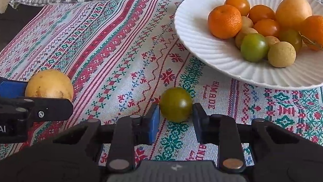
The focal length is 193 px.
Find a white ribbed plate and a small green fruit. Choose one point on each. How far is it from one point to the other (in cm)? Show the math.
White ribbed plate: at (203, 47), depth ≈ 18.1 cm
Small green fruit: at (176, 104), depth ≈ 13.5 cm
Gap in the image plane ≈ 5.1 cm
Depth gap = 18.1 - 13.5 = 4.6 cm
Straight-line distance = √(gap in the image plane² + depth gap²) = √(5.1² + 4.6²) = 6.9 cm
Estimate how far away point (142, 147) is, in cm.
14.9
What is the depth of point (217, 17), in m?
0.193
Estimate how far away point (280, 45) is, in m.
0.159
